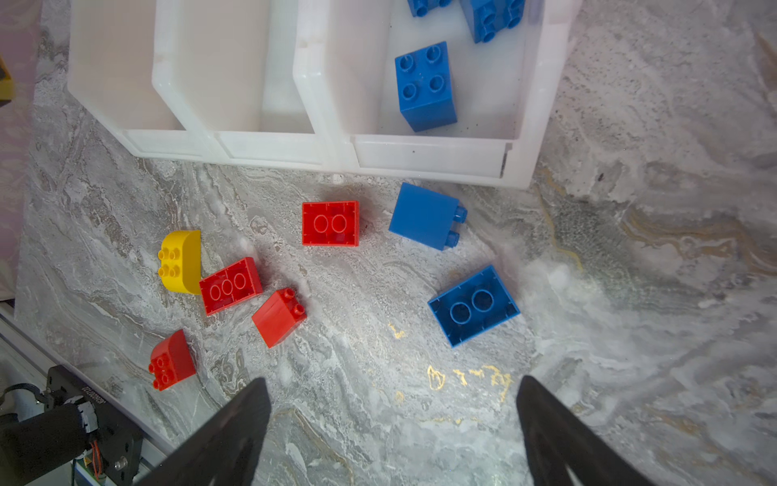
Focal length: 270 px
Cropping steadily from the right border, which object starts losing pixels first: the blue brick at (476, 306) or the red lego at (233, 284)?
the blue brick
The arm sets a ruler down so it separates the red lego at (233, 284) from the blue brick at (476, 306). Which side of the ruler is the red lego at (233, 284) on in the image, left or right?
left
